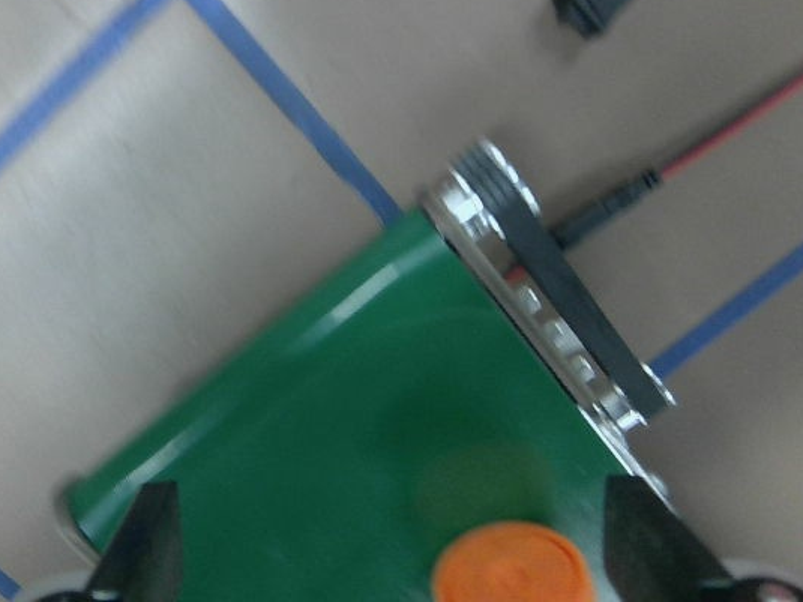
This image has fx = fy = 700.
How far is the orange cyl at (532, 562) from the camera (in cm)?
22.9
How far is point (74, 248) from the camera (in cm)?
27.7
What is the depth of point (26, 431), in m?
0.296
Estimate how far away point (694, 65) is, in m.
0.261
